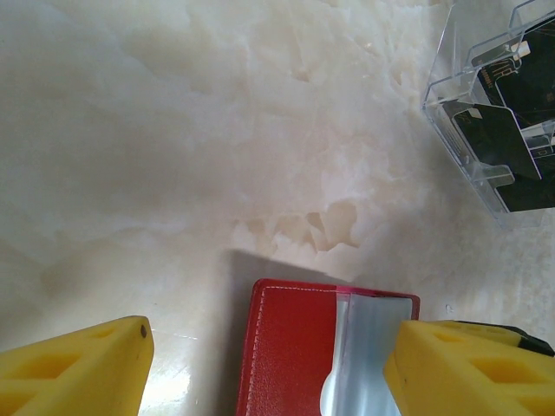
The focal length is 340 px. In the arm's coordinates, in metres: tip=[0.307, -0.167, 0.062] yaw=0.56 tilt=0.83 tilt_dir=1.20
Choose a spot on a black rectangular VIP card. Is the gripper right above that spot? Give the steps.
Black rectangular VIP card: at (521, 84)
Spot straight below the gripper: (190, 300)
Error right in the picture ≈ 0.219 m
Error up in the picture ≈ 0.122 m
Picture right, in the arm's axes = (cos(yaw), sin(yaw)) = (cos(0.56), sin(0.56)) = (0.847, 0.531)
Picture up, in the arm's axes = (-sin(yaw), cos(yaw)) = (-0.531, 0.847)
Move = error right × picture right + error up × picture up = 0.219 × (0.847, 0.531) + 0.122 × (-0.531, 0.847) = (0.121, 0.220) m
Goal = tip + move = (0.307, -0.167) + (0.121, 0.220) = (0.428, 0.053) m
Length of the move = √(0.121² + 0.220²) = 0.251 m
Lined up (within 0.02 m)? 0.251 ≥ 0.02, so no
